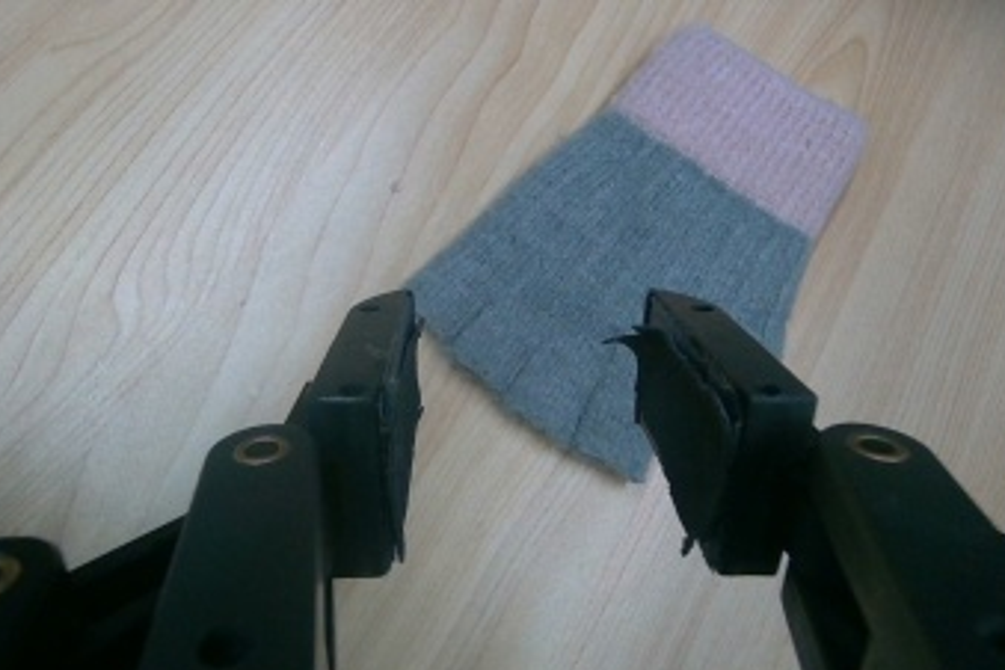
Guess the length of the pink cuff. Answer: 8.6 centimeters.
